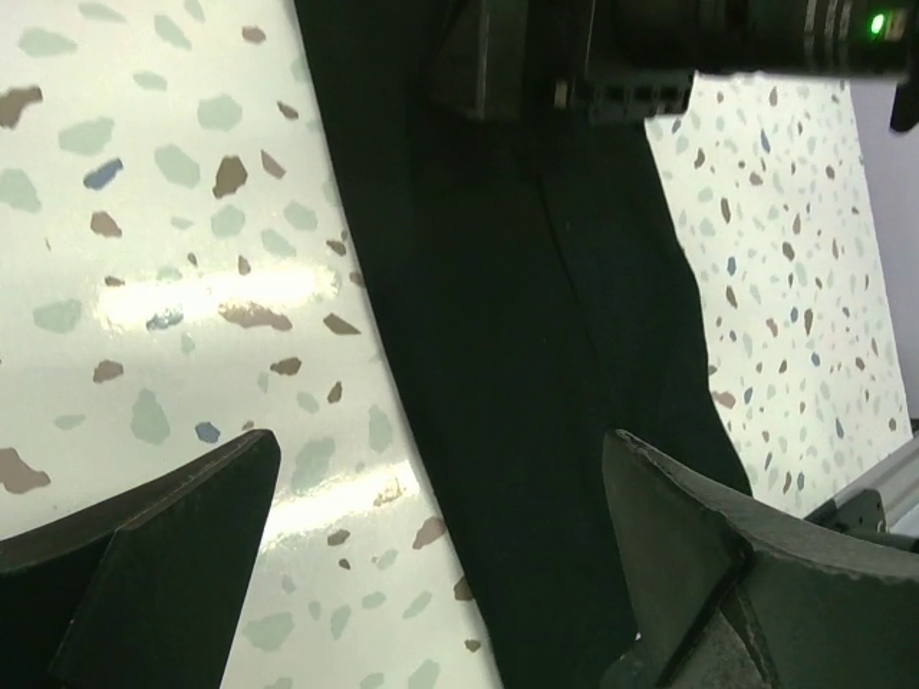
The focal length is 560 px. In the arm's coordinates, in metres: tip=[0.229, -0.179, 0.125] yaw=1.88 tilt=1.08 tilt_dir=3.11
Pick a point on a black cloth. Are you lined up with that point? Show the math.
Black cloth: pixel (527, 276)
Where the gripper would land if it went straight down: (305, 435)
Gap right in the picture ≈ 0.119 m
Gap up in the picture ≈ 0.088 m
Picture right, in the arm's axes = (cos(yaw), sin(yaw)) = (cos(1.88), sin(1.88)) = (-0.304, 0.953)
Picture up, in the arm's axes = (-sin(yaw), cos(yaw)) = (-0.953, -0.304)
Move = gap right × picture right + gap up × picture up = 0.119 × (-0.304, 0.953) + 0.088 × (-0.953, -0.304) = (-0.120, 0.087) m
Target = tip + move = (0.229, -0.179) + (-0.120, 0.087) = (0.109, -0.092) m
Length of the move = √((-0.120)² + 0.087²) = 0.148 m
Lined up (within 0.02 m)? 0.148 ≥ 0.02, so no
